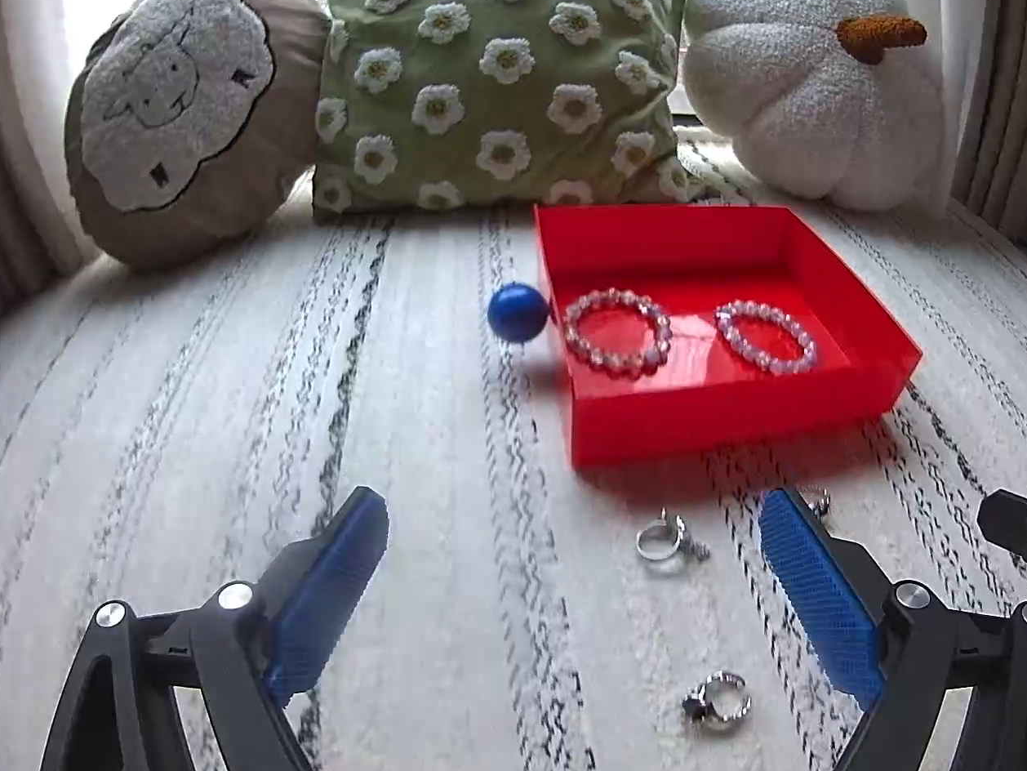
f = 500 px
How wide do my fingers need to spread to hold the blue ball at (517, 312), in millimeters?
33 mm.

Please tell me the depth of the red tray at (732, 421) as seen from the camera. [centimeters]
23 cm.

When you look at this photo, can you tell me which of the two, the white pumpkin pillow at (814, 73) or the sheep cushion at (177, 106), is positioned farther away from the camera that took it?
The white pumpkin pillow.

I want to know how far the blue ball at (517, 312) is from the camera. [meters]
0.27 m.

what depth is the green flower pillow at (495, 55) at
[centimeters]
37 cm.

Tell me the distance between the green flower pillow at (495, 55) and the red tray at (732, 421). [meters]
0.35 m.

